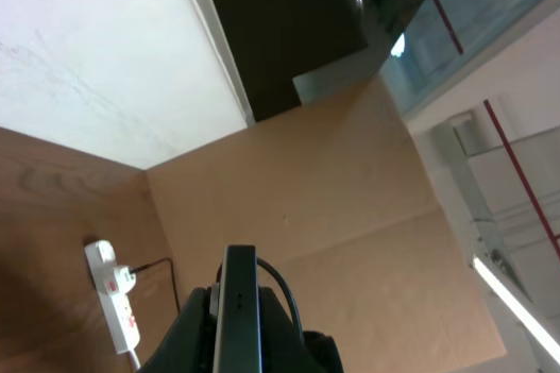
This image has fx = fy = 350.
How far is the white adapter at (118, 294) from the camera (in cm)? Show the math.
Real span: about 20.6 cm
Endpoints: (102, 241), (135, 346)
Span in the image = sqrt((135 - 102)^2 + (346 - 241)^2) = 110 px
Distance = focal length * real span / span in the image = 350 * 20.6 / 110 = 65.5 cm
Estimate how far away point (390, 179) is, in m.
0.946
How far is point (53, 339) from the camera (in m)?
0.488
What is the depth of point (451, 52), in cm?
274.2
